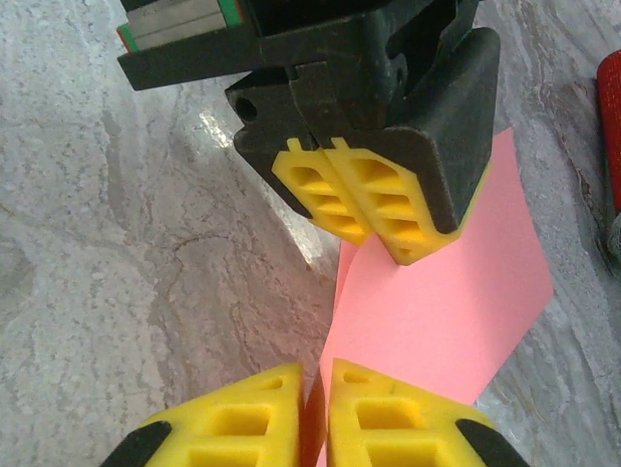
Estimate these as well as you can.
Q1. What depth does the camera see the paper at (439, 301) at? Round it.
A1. Roughly 17 centimetres

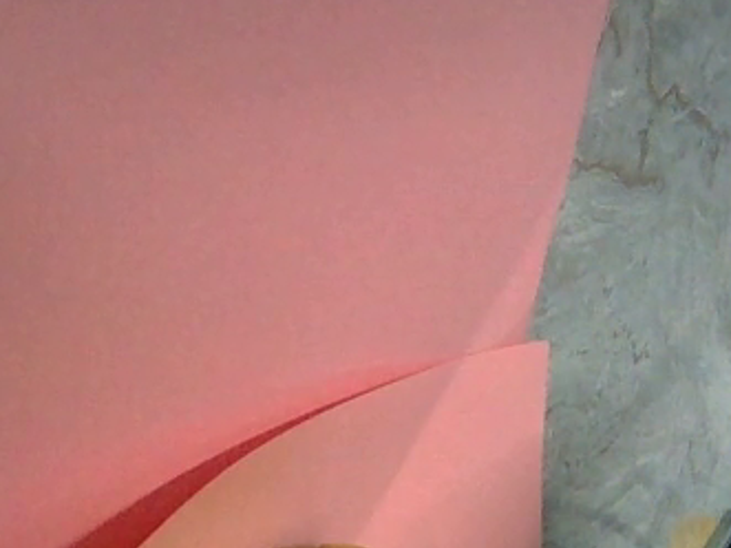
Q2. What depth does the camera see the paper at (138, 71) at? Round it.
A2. Roughly 6 centimetres

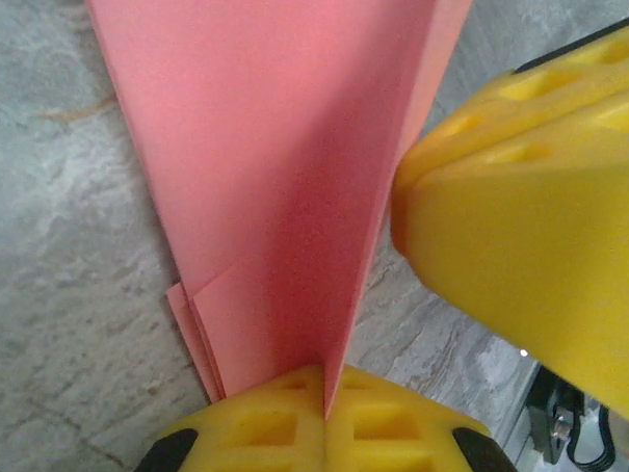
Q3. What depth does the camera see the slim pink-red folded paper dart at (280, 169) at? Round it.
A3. Roughly 8 centimetres

